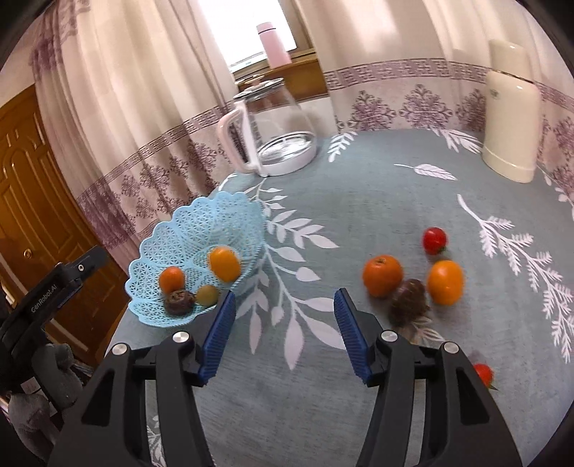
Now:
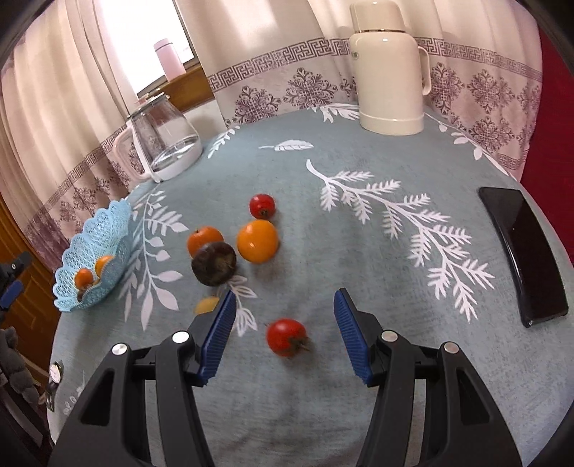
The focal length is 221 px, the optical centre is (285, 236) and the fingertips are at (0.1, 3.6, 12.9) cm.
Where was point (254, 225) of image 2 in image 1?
[447, 267]
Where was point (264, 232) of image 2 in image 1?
[458, 276]
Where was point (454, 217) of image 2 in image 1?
[565, 277]
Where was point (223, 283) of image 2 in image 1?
[406, 323]
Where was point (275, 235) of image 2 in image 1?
[462, 279]
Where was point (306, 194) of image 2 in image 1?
[467, 233]
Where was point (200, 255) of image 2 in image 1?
[405, 295]
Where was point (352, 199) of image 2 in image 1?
[505, 248]
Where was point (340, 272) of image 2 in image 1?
[507, 320]
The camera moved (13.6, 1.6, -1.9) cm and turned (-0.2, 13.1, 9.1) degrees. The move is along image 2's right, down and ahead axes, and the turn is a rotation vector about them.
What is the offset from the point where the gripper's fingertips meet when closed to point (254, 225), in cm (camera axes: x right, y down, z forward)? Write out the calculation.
Same point in image 1: (447, 267)
Lens distortion: too large to triangulate
Depth by eye ≈ 20.0 cm
Right of the camera = (x - centre x) · depth / focal length = (254 - 285) · 20.0 / 221 = -2.8 cm
Down from the camera = (y - centre y) · depth / focal length = (225 - 236) · 20.0 / 221 = -1.0 cm
From the fingertips = (right, down, depth) - fingertips = (-2.8, -1.0, 20.0) - (0.1, 3.6, 12.9) = (-2.9, -4.6, 7.1) cm
Between the fingers? no
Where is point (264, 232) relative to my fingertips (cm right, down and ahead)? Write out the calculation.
Same point in image 1: (458, 276)
Lens distortion: too large to triangulate
Depth by eye ≈ 19.6 cm
Right of the camera = (x - centre x) · depth / focal length = (264 - 285) · 19.6 / 221 = -1.9 cm
Down from the camera = (y - centre y) · depth / focal length = (232 - 236) · 19.6 / 221 = -0.4 cm
From the fingertips = (right, down, depth) - fingertips = (-1.9, -0.4, 19.6) - (0.1, 3.6, 12.9) = (-2.0, -4.0, 6.7) cm
Between the fingers? no
